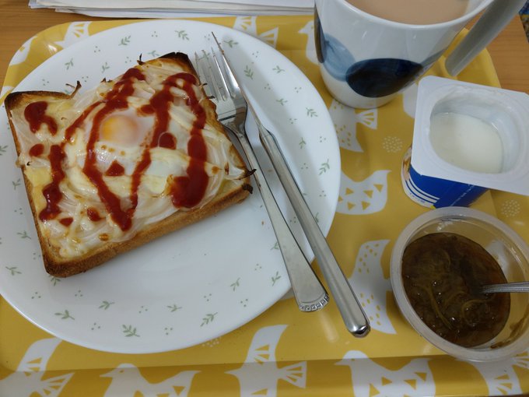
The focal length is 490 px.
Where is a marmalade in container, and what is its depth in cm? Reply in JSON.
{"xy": [454, 288], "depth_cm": 26.9}
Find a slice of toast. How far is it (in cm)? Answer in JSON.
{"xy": [121, 163], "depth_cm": 27.6}
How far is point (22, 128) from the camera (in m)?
0.288
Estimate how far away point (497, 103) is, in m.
0.286
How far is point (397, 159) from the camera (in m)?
0.327
